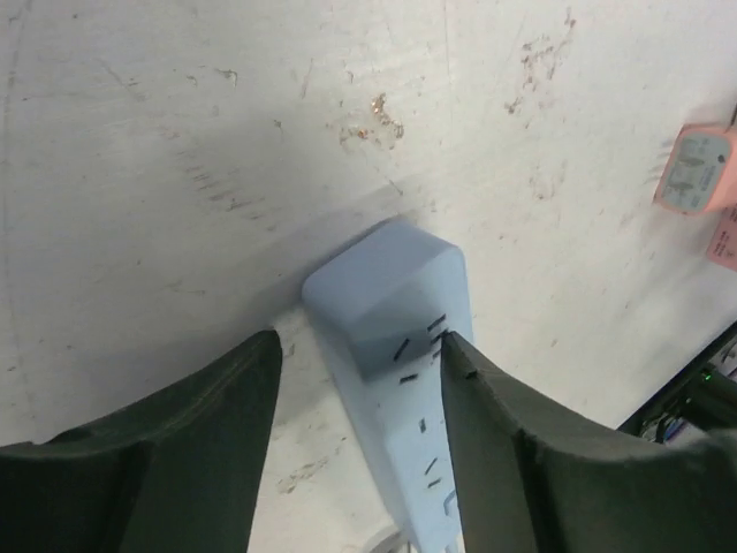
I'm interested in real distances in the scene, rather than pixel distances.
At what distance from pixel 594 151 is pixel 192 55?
17.1 centimetres

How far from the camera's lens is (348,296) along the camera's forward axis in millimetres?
135

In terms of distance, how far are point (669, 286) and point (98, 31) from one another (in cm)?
36.8

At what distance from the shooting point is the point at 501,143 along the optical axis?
6.82 inches

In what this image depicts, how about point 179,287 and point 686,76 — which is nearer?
point 179,287

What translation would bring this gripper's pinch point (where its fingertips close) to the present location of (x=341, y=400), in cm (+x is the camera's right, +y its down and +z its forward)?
(-0.6, 2.8, 3.7)

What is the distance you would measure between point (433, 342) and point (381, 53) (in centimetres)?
8.3

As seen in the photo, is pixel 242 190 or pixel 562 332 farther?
pixel 562 332

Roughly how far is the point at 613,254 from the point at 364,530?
19.5 centimetres

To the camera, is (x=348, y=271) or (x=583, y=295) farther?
(x=583, y=295)

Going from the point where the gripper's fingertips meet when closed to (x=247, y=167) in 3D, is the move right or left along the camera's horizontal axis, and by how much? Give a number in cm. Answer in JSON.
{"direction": "left", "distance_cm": 2.6}

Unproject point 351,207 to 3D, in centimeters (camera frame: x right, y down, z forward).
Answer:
(-0.5, -2.0, 14.7)

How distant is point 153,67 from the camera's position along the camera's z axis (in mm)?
101

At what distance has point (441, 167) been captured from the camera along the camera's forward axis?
16.1 centimetres

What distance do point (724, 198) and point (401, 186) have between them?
0.202m

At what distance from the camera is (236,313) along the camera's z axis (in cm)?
14.0

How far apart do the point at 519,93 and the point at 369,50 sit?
0.214ft

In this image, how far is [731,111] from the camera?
27.6 centimetres

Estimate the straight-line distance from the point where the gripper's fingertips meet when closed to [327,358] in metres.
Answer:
0.020

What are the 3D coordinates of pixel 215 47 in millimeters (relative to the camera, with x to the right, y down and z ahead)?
(-32, -48, 106)

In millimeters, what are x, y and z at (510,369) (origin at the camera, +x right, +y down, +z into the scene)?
(74, 48, 258)

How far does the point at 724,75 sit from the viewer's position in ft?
0.820

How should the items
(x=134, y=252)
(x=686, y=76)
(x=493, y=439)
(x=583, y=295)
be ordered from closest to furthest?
(x=493, y=439) → (x=134, y=252) → (x=686, y=76) → (x=583, y=295)

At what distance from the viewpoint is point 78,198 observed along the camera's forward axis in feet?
0.339

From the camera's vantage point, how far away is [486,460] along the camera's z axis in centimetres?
8.5

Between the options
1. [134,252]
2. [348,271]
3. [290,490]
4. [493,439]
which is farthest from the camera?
[290,490]

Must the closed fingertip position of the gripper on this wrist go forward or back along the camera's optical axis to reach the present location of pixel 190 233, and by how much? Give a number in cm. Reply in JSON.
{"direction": "back", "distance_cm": 2.8}
